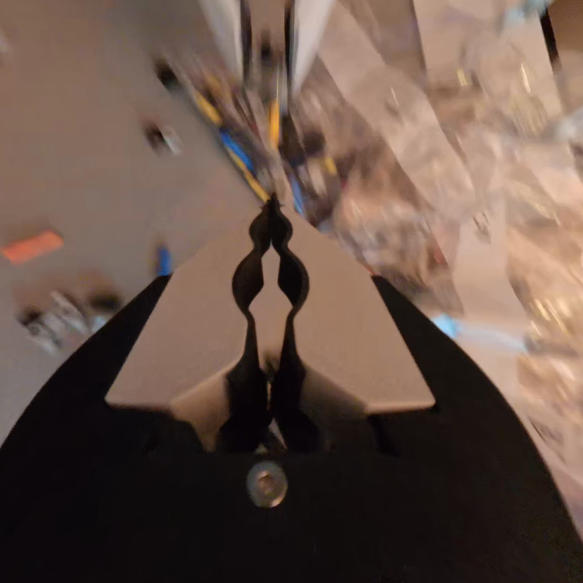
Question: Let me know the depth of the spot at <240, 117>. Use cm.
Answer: approx. 20.7 cm

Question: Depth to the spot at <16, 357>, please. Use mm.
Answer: approx. 169 mm

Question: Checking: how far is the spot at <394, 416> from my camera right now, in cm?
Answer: approx. 6.7 cm

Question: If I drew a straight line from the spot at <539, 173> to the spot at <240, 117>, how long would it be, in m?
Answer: approx. 0.225 m

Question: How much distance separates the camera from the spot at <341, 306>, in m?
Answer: approx. 0.087 m

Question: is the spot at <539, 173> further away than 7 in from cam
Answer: yes

